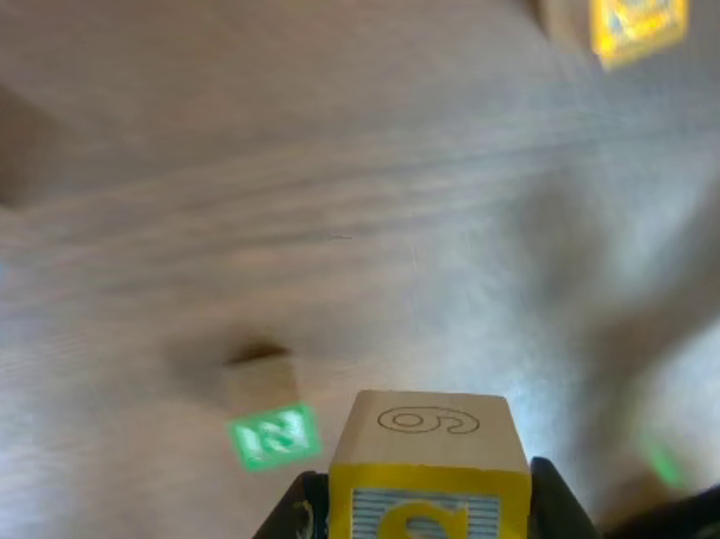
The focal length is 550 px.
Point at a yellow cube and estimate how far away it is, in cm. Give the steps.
Position in the image: (429, 473)
Endpoints: (331, 500), (529, 500)
Size in the image = 529 − 331 = 198 px
Actual size ≈ 2.8 cm
Distance = focal length × actual size / size in the image = 550 × 2.8 / 198 = 7.8 cm
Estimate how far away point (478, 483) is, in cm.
7.8
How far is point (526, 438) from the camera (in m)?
0.323
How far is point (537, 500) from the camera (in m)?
0.077
